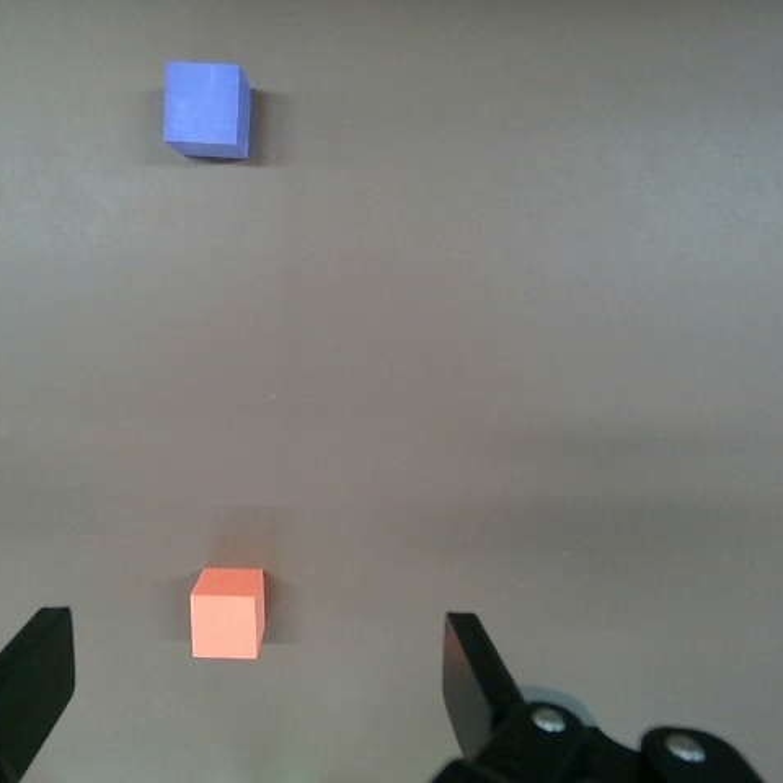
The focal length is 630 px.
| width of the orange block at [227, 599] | 7 cm. |
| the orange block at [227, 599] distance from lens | 58 cm. |
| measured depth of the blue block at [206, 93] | 49 cm. |
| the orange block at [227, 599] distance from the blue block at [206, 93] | 43 cm. |
